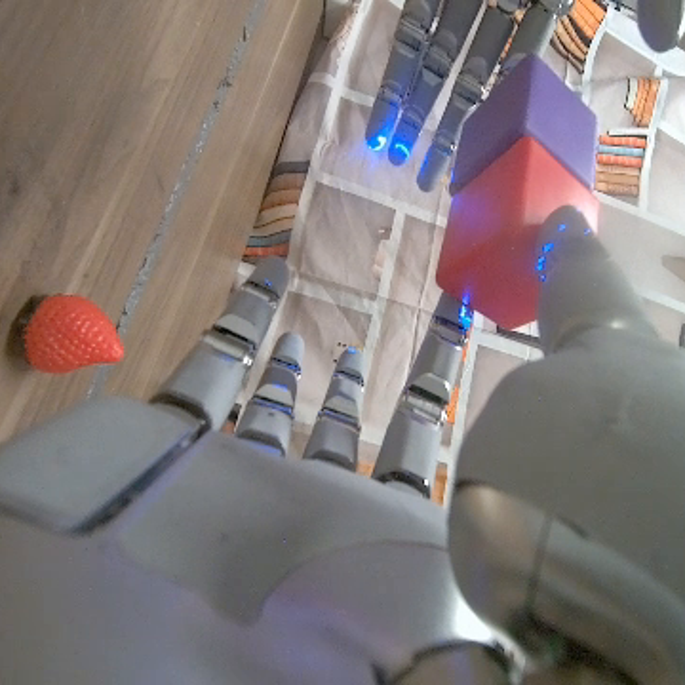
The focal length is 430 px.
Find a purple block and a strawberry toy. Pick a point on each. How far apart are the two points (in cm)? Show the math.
Purple block: pixel (533, 107), depth ≈ 14.2 cm
Strawberry toy: pixel (71, 341), depth ≈ 22.7 cm
Gap across the image ≈ 22.8 cm
Depth gap = 22.7 - 14.2 = 8.5 cm
Distance = √(gap across the image² + depth gap²) = √(22.8² + 8.5²) = 24.3 cm
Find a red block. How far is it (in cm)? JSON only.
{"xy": [503, 206], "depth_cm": 13.2}
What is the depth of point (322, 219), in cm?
66.5
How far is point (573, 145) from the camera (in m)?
0.145
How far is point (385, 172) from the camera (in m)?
0.703
